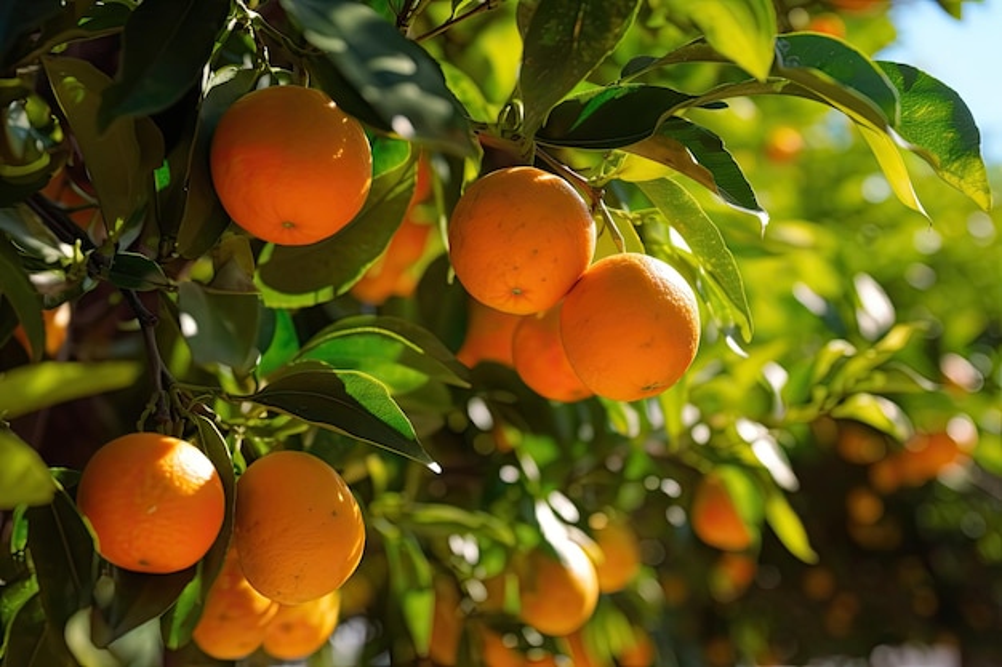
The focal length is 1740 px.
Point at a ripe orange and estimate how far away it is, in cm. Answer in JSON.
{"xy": [290, 165], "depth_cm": 76.8}
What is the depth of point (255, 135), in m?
0.771
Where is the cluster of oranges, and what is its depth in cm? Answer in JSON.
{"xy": [263, 549], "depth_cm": 80.5}
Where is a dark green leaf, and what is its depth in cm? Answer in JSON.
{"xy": [199, 176], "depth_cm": 80.5}
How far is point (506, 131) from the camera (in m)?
0.868
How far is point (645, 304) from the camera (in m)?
0.813
